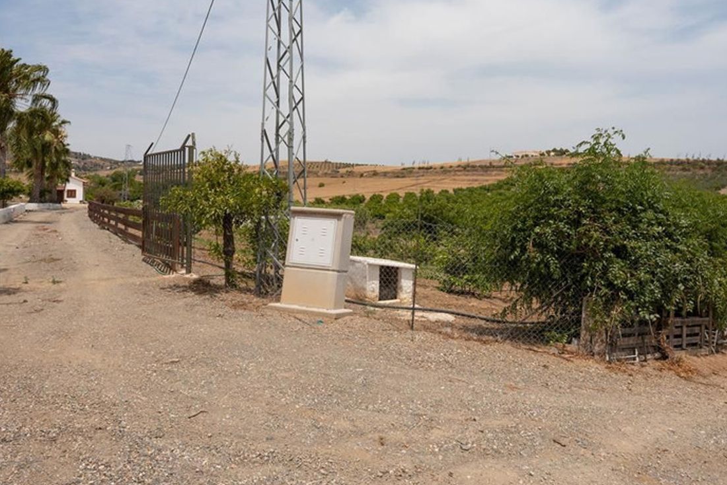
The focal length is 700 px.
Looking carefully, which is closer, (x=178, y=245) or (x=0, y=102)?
(x=178, y=245)

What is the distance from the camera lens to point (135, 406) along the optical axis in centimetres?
587

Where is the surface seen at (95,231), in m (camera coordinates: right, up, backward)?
(-9.73, 0.47, -26.56)

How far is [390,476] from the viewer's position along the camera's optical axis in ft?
15.5

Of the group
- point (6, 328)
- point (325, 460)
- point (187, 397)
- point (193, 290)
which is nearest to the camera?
point (325, 460)

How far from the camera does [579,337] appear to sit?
9399 millimetres

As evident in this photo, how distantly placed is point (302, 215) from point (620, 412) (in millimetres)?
5754

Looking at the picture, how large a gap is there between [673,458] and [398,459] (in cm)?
221

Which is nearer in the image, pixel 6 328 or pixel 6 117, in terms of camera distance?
pixel 6 328

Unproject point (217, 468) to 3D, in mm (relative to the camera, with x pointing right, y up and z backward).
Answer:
(-914, -1415, -4694)

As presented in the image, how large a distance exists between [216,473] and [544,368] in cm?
480

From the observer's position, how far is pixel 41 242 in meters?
20.8

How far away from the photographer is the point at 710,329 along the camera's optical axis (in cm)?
1083

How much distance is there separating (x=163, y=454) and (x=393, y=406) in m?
2.12

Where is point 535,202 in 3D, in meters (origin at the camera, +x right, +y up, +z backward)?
(2.37, 0.55, -9.50)

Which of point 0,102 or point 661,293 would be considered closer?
point 661,293

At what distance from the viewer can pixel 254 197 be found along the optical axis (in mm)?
11402

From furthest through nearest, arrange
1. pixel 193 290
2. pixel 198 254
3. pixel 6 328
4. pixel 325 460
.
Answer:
1. pixel 198 254
2. pixel 193 290
3. pixel 6 328
4. pixel 325 460

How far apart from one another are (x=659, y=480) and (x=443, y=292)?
11654 mm

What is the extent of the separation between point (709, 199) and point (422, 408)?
791 cm

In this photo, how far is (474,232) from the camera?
10524 millimetres

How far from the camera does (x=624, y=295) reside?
29.7ft

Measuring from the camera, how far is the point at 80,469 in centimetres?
455
